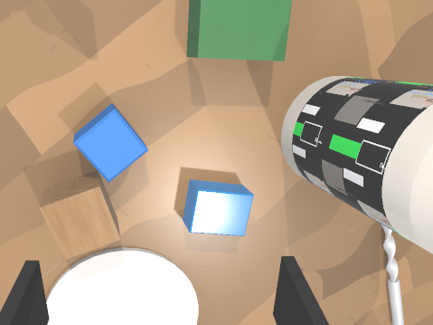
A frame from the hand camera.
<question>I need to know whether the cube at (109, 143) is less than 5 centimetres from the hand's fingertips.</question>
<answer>no</answer>
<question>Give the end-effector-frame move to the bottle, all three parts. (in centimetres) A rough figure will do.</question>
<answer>9 centimetres right, 1 centimetre up and 6 centimetres forward</answer>
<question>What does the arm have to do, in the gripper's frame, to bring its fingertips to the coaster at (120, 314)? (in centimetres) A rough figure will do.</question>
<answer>3 centimetres left, 11 centimetres down and 12 centimetres forward</answer>
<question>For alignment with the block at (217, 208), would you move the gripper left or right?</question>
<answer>right</answer>
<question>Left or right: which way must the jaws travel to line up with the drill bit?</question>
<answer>right</answer>
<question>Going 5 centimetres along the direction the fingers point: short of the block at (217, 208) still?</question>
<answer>yes</answer>
